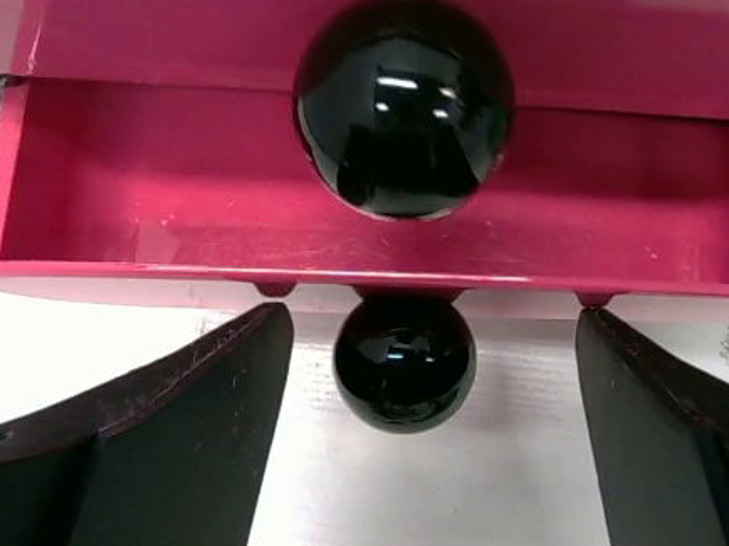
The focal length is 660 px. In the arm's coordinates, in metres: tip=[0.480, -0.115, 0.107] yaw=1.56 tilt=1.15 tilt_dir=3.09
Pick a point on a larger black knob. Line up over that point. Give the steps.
Larger black knob: pixel (405, 126)
Spot straight below the gripper: (433, 320)
Error right in the image ≈ -0.008 m
Error up in the image ≈ 0.012 m
Image right, in the arm's axes = (cos(yaw), sin(yaw)) = (cos(1.56), sin(1.56)) = (0.011, 1.000)
Image up, in the arm's axes = (-sin(yaw), cos(yaw)) = (-1.000, 0.011)
Move = error right × image right + error up × image up = -0.008 × (0.011, 1.000) + 0.012 × (-1.000, 0.011) = (-0.012, -0.008) m
Target = tip + move = (0.480, -0.115) + (-0.012, -0.008) = (0.468, -0.123) m
Distance to move = √((-0.012)² + (-0.008)²) = 0.014 m
Lined up already (within 0.02 m)? 0.014 < 0.02, so yes
